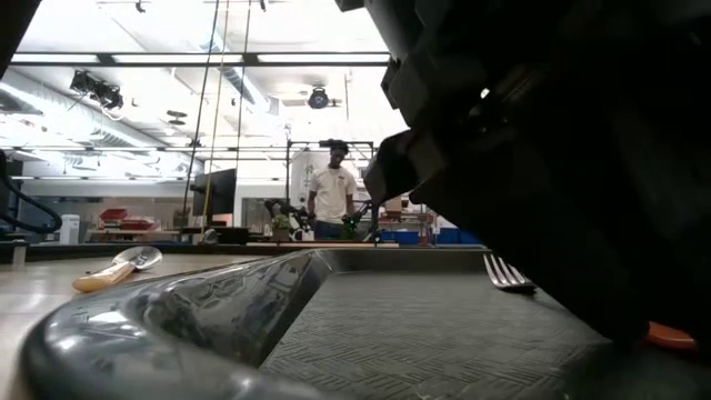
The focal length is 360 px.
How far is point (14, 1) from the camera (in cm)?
29.6
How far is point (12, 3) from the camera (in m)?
0.297
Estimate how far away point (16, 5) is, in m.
0.298
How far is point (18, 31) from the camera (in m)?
0.314
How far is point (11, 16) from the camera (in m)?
0.303
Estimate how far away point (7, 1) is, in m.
0.294
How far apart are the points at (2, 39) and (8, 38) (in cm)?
0.4
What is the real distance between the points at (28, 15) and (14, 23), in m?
0.014
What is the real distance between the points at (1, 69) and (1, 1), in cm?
6.8
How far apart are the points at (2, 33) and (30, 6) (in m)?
0.036
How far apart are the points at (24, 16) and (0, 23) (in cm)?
1.9
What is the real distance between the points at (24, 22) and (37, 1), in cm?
2.4
